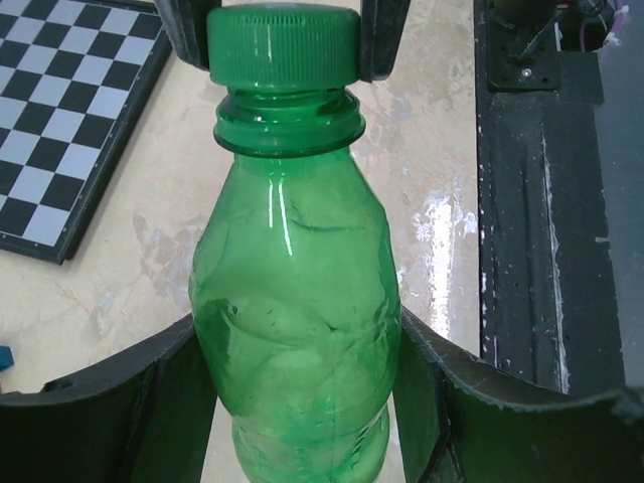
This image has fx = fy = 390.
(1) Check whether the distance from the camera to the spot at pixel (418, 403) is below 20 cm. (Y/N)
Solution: Y
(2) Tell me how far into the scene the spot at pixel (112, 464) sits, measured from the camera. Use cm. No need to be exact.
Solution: 7
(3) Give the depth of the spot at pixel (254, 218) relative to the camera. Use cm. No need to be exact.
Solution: 9
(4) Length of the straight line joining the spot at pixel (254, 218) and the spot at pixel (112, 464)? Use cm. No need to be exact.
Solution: 5
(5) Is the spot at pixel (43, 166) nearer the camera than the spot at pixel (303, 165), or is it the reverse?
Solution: spot at pixel (303, 165)
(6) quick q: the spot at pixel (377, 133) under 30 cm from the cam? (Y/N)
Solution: N
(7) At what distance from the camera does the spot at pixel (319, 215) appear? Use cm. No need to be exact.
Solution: 9
